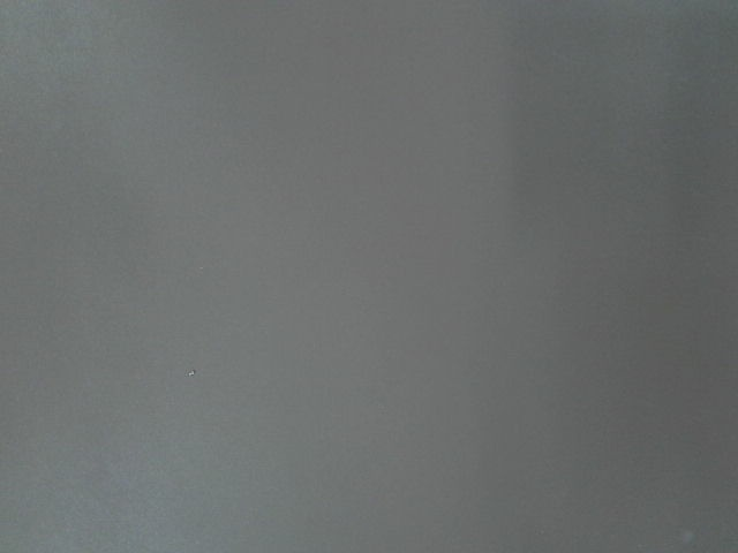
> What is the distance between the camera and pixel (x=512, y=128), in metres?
Approximately 0.334 metres.
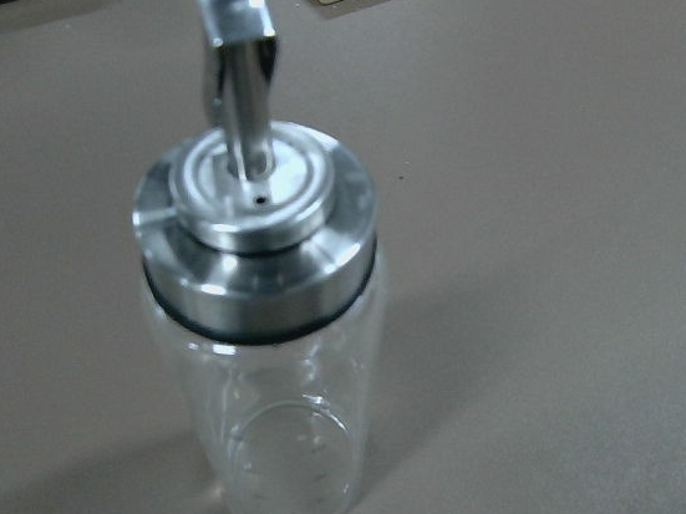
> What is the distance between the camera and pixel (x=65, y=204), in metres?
Approximately 0.341 metres.
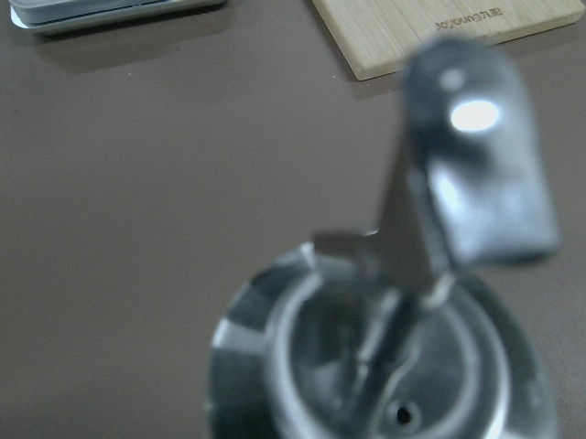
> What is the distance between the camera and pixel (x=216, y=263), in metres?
Approximately 0.298 metres.
